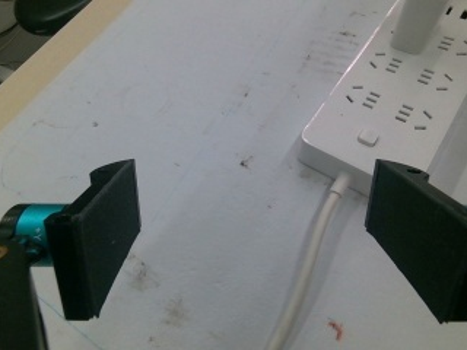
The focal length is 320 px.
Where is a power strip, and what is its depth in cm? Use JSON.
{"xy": [387, 113], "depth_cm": 23.6}
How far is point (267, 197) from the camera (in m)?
0.25
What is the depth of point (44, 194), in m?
0.28
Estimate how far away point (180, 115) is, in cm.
30.1
